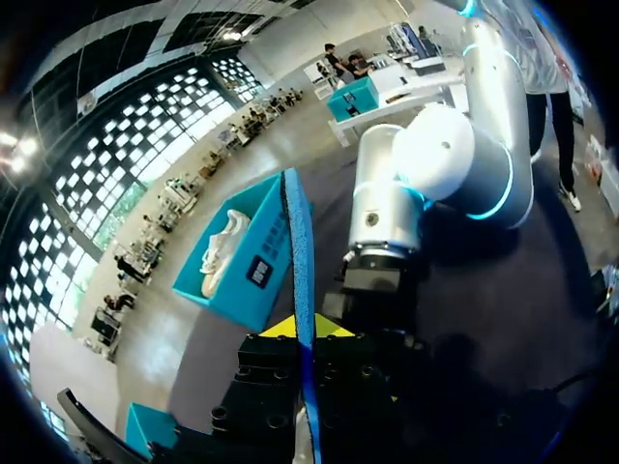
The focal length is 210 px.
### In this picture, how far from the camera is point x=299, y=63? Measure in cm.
566.2 cm

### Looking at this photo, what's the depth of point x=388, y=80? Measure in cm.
256.6 cm

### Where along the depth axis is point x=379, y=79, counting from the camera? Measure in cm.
260.4 cm

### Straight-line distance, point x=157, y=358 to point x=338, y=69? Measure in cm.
621.4 cm

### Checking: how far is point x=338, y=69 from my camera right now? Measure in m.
3.002 m

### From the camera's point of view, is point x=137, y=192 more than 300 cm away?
Yes

